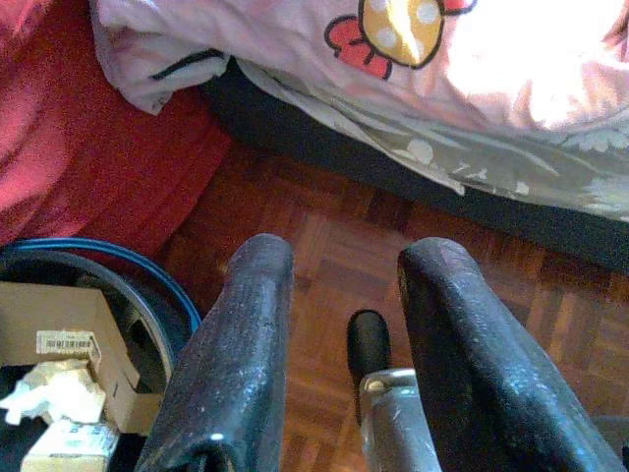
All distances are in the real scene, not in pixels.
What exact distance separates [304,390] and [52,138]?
1.710ft

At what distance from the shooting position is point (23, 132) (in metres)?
0.338

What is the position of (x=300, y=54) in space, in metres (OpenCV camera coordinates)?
(-0.014, -0.152, 0.332)

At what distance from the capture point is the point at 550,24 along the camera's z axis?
280mm

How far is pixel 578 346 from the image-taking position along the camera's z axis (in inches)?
26.57

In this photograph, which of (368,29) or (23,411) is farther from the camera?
(23,411)

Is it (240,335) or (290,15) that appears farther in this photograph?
(290,15)

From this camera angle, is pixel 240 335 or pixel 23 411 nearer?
pixel 240 335

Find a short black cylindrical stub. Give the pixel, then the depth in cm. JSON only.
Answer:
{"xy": [368, 345], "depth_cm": 64.6}

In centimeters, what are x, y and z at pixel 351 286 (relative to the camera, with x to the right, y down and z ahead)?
(6.0, 9.0, 69.9)

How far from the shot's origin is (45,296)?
0.441 meters

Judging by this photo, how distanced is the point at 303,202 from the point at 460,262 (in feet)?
2.101

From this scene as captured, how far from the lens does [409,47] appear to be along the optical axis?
29.7 centimetres

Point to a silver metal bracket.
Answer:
(392, 423)

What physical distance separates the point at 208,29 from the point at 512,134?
26.4 centimetres

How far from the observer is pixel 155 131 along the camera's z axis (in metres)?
0.502

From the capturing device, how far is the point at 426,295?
0.269 ft

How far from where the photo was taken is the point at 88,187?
17.21 inches

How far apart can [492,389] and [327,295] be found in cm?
64.7
